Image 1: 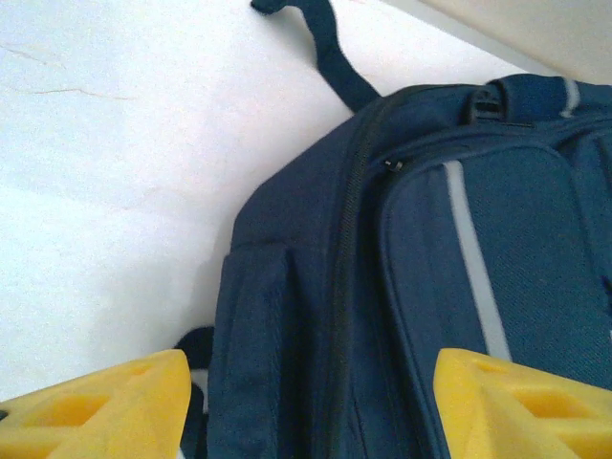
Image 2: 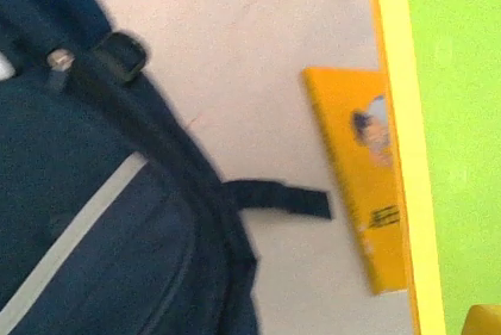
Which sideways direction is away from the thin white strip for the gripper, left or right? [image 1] Left.
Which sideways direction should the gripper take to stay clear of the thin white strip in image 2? Right.
